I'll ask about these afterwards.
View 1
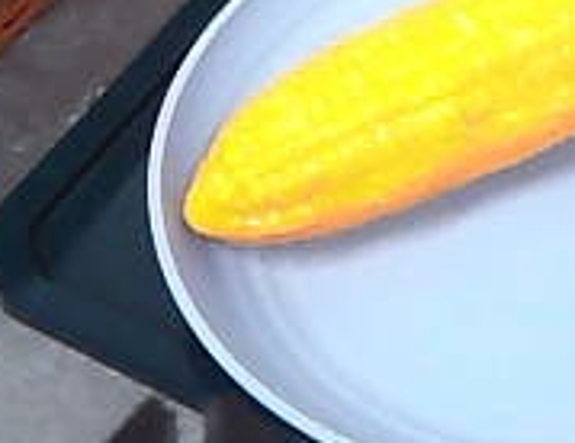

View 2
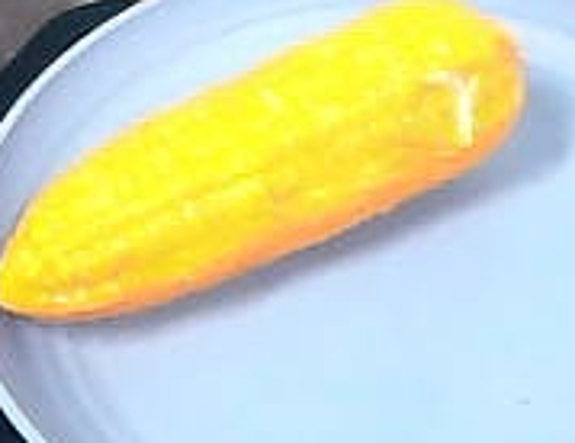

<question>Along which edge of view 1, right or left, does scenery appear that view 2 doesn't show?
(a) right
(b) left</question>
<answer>b</answer>
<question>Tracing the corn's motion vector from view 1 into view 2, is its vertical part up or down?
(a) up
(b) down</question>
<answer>b</answer>
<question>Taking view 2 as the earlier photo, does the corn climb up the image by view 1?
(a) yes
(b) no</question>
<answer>a</answer>
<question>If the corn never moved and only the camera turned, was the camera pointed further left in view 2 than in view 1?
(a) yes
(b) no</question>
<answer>b</answer>
